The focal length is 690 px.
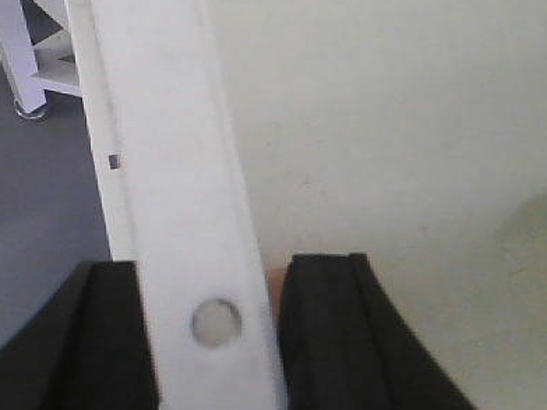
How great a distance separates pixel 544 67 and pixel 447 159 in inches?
2.87

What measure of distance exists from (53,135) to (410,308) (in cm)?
101.6

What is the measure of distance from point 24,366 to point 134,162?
2.7cm

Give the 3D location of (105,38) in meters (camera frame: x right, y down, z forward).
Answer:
(-0.022, -0.022, 0.087)

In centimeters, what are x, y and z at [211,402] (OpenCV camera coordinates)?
(-0.7, 2.3, 8.3)

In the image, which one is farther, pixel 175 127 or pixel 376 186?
pixel 376 186

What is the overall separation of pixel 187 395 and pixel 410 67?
0.917 feet

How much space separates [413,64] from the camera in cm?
33.6

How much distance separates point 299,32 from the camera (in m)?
0.322

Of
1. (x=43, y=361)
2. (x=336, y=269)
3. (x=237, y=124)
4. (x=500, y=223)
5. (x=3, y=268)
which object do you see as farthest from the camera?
(x=3, y=268)

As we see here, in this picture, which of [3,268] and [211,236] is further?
[3,268]

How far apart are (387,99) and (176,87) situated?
0.840 feet

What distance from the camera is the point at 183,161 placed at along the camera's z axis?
0.086 m

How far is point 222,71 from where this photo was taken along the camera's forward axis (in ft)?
1.033

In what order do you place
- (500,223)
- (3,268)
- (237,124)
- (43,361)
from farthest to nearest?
(3,268) > (500,223) > (237,124) > (43,361)

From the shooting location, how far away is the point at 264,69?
0.319 metres

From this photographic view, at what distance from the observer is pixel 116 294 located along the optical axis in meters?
0.098

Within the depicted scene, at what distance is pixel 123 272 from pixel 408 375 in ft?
0.139

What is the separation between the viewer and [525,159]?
13.80 inches

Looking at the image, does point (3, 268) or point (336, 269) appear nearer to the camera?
point (336, 269)

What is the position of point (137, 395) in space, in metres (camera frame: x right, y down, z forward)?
(-0.016, 0.023, 0.085)

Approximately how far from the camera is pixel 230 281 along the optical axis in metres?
0.084

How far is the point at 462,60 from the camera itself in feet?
1.126
